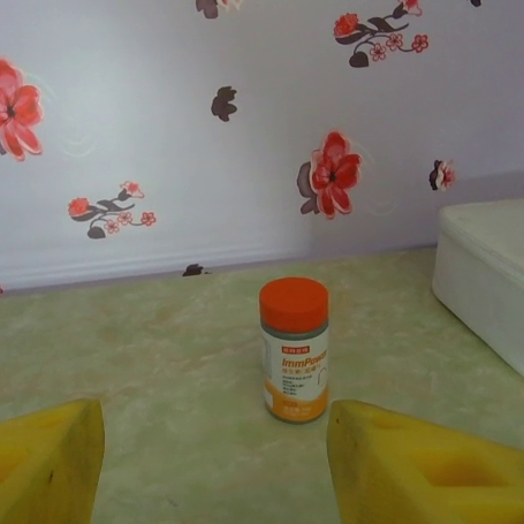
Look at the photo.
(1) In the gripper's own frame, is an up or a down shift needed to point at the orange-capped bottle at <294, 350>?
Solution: Down
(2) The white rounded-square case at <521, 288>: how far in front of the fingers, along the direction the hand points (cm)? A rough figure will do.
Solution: 25 cm
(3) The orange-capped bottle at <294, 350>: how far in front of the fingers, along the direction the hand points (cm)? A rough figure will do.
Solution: 19 cm
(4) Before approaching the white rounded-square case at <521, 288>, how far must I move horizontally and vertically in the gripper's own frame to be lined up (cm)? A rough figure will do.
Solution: Right: 25 cm; down: 13 cm
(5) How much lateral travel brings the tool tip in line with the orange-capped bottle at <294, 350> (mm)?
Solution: Right: 57 mm
